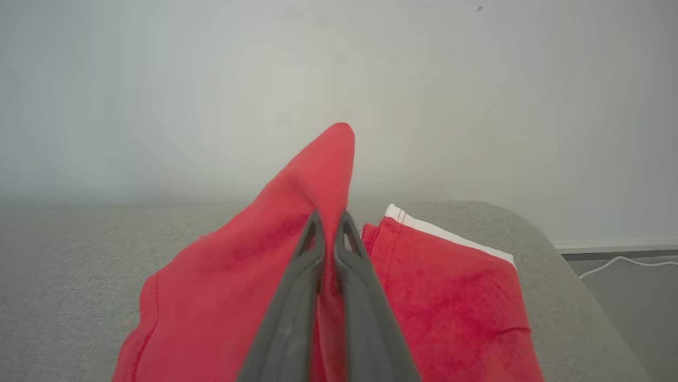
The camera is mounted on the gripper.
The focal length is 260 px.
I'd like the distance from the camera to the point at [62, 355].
Close to 15.8 cm.
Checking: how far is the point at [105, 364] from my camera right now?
Maybe 15.8 cm.
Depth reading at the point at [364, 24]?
That's 31.7 cm.
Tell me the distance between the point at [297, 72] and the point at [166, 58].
It's about 16.7 cm.
